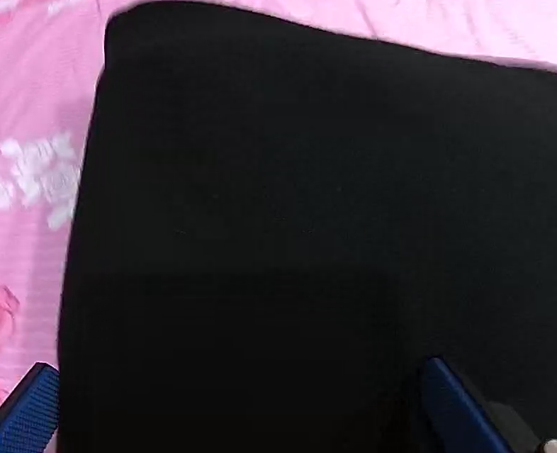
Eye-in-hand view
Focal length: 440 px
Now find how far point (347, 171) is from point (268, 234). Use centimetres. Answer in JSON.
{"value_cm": 3.4}
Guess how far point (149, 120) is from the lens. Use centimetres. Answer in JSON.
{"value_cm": 14.7}
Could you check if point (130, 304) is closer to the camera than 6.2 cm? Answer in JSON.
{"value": false}
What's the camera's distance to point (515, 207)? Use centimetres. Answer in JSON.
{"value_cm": 13.7}
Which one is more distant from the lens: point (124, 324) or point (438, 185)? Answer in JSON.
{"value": "point (438, 185)"}
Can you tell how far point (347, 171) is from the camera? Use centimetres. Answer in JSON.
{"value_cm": 14.0}
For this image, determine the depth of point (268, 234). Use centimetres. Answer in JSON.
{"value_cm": 12.9}
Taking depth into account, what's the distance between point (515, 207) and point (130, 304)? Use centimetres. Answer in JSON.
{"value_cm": 13.0}
